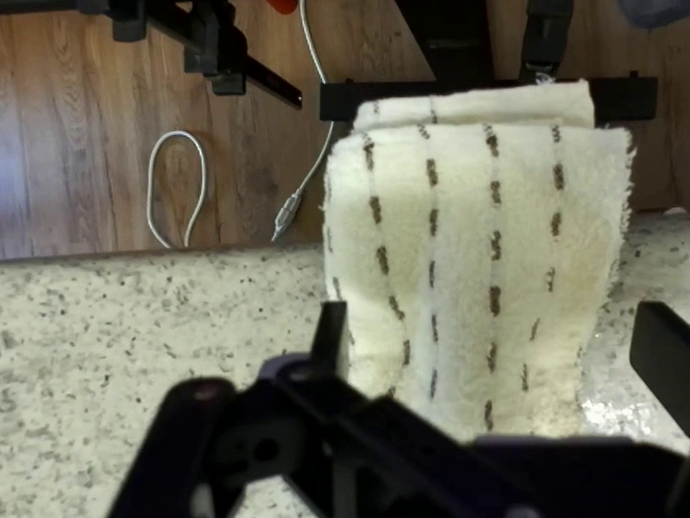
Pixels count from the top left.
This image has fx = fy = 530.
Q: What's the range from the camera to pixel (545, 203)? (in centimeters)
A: 16.4 cm.
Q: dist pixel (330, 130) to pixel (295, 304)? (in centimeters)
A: 94.9 cm.
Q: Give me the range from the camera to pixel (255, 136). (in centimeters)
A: 118.8 cm.
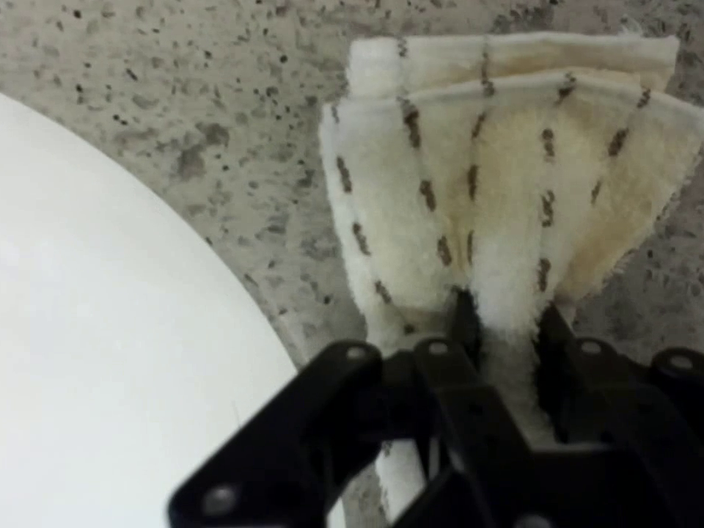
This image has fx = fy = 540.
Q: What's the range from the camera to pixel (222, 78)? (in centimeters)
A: 18.3 cm.
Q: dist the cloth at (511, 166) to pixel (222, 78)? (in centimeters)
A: 10.2 cm.
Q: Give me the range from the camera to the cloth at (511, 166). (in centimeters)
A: 14.0 cm.
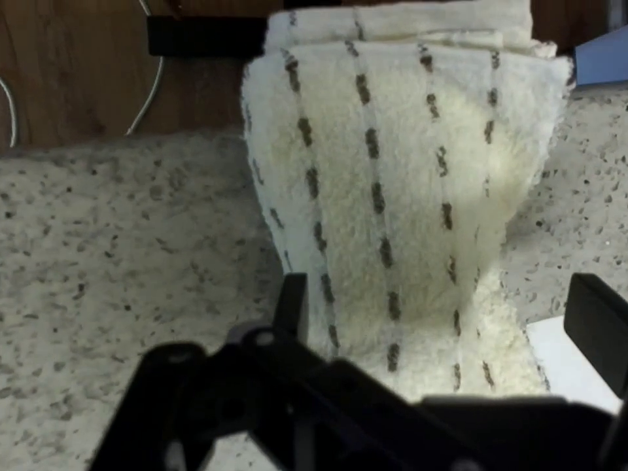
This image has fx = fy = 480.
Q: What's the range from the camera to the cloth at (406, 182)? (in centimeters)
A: 14.6 cm.
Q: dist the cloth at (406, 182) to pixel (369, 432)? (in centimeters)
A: 8.7 cm.
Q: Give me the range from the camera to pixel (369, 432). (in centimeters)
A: 7.6 cm.
